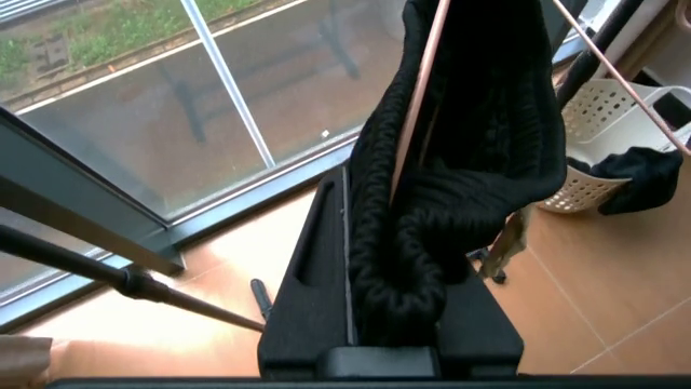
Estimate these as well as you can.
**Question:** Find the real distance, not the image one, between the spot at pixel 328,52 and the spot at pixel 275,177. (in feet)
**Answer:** 1.9 ft

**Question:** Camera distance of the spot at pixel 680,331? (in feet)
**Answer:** 3.6 ft

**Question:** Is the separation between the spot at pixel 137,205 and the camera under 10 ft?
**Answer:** yes

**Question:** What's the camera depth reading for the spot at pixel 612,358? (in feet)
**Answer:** 3.6 ft

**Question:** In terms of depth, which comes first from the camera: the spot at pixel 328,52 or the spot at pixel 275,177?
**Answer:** the spot at pixel 328,52

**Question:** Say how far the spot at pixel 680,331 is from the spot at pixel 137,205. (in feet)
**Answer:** 6.1 ft

